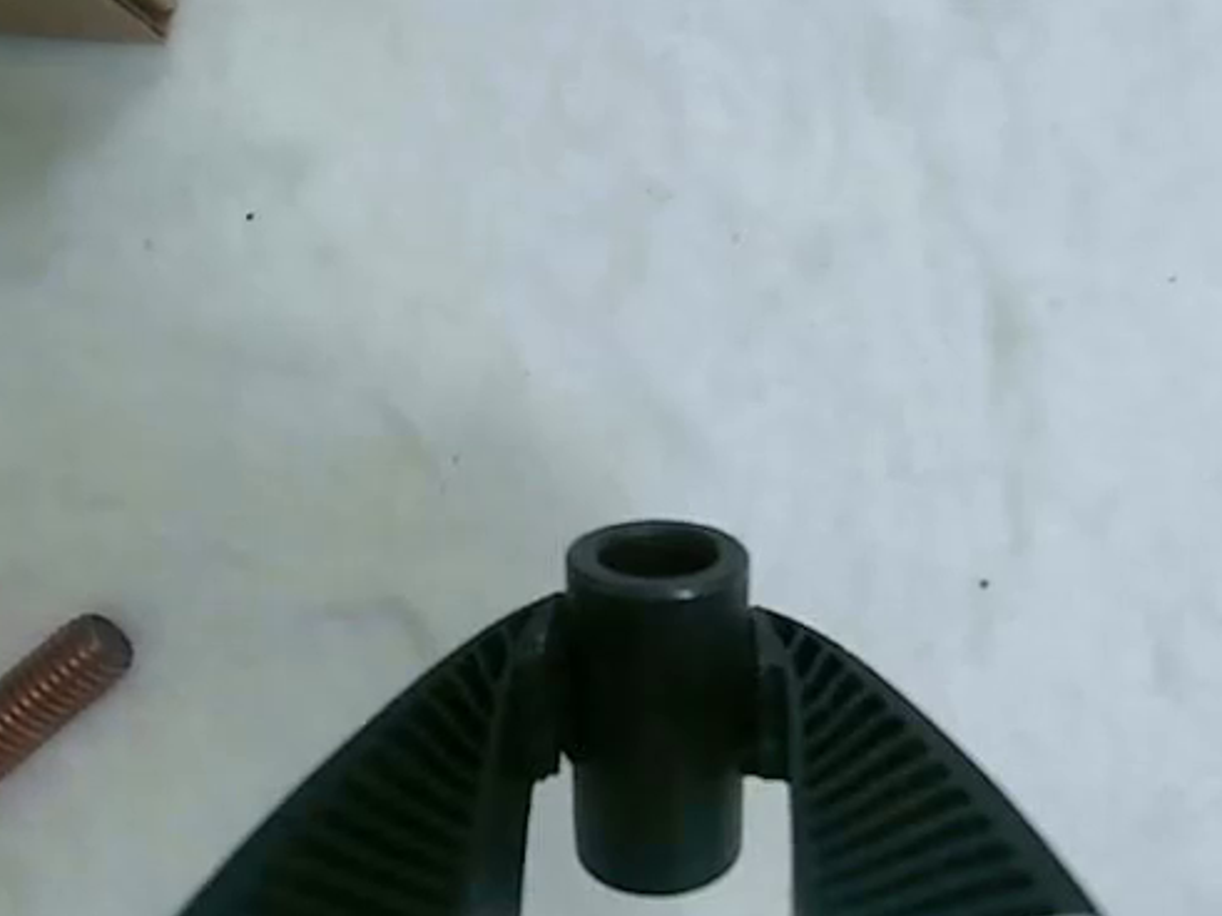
width across the black sleeve at (658, 723) (cm):
2
the black sleeve at (658, 723) long side (cm):
4
depth reading for the black sleeve at (658, 723) (cm):
12
